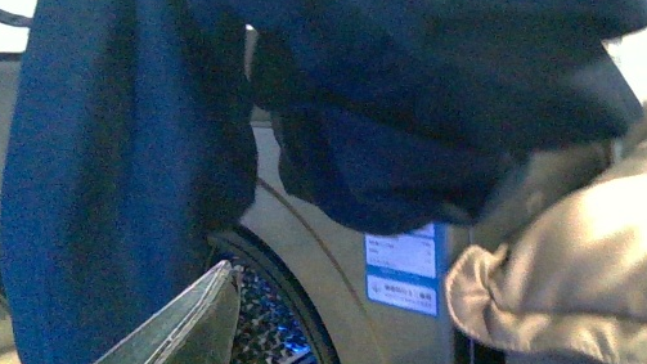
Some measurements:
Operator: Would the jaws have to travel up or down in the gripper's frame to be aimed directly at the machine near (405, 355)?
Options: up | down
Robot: down
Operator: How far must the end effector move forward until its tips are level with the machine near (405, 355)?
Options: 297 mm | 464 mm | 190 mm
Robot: 190 mm
